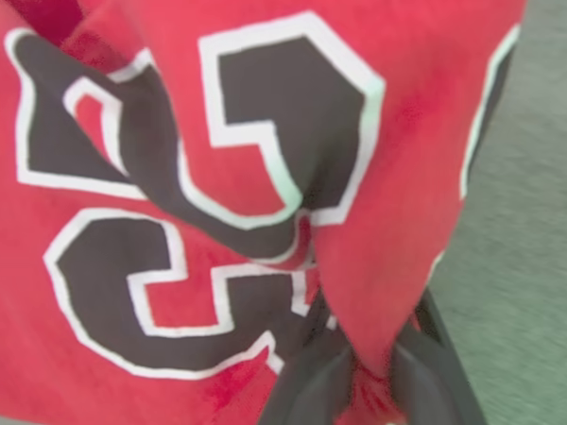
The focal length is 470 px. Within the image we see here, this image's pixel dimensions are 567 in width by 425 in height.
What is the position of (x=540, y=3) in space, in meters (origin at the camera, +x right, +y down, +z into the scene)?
(0.070, -0.058, 0.115)

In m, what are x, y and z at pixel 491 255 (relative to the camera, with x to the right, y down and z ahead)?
(0.057, 0.012, 0.122)

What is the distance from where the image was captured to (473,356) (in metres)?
0.125

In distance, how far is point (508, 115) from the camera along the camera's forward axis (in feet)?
0.390

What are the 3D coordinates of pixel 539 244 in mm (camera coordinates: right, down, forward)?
(69, 9, 117)

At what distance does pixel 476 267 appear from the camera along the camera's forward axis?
0.124 meters

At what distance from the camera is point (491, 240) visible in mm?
122

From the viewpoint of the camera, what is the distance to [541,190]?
0.381 feet

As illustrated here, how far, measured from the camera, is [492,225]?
0.398 ft

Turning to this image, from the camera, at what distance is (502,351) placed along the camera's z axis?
122mm

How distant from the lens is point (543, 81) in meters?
0.115

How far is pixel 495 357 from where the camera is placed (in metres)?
0.123
